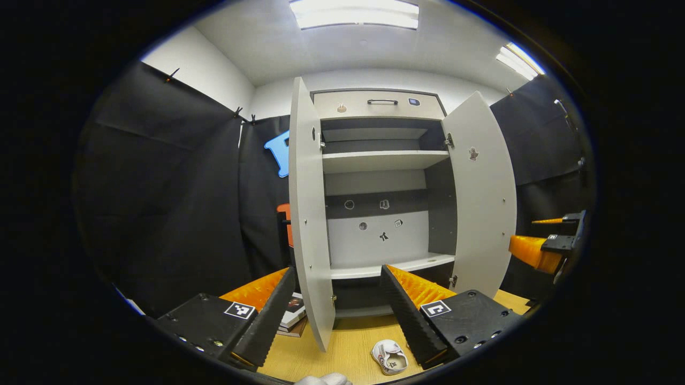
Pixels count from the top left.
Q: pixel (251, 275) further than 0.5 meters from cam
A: yes
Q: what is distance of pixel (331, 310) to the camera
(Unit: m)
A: 0.433 meters
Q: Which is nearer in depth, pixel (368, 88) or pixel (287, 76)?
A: pixel (368, 88)
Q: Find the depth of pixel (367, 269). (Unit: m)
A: 0.587 meters
